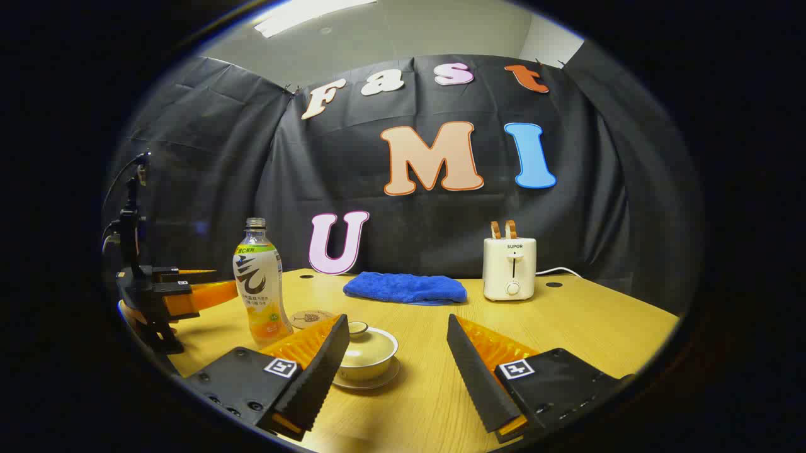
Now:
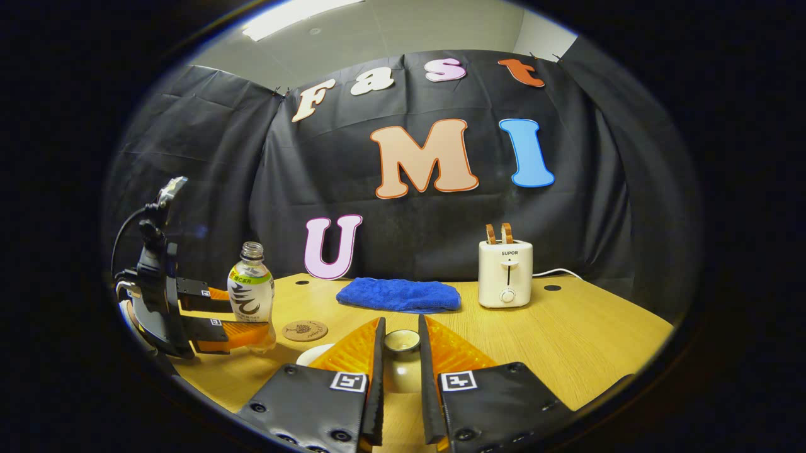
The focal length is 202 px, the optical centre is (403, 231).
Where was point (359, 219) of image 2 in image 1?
[366, 215]
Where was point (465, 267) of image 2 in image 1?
[468, 264]
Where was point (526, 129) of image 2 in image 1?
[530, 133]
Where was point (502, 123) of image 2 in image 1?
[507, 127]
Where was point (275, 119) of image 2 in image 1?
[284, 116]
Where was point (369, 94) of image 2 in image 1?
[379, 94]
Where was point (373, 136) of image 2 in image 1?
[383, 135]
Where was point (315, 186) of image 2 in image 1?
[322, 182]
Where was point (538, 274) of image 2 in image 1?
[540, 272]
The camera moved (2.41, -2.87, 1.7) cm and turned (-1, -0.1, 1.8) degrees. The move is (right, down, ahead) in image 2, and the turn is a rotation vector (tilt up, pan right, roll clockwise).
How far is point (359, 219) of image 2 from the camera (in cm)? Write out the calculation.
Same point in image 1: (366, 215)
Lens distortion: small
With the camera's turn undone = (366, 215) rotated by (1, 0.1, -1.8) degrees = (366, 213)
Disparity in x = 366 - 359 = 7 px, too small to triangulate
Estimated depth ≈ 81.1 cm
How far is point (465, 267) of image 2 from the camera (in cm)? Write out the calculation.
Same point in image 1: (468, 264)
Lens distortion: small
With the camera's turn undone = (468, 264) rotated by (1, 0.1, -1.8) degrees = (469, 258)
Disparity in y = 258 - 267 = -9 px, too small to triangulate
Estimated depth ≈ 69.0 cm
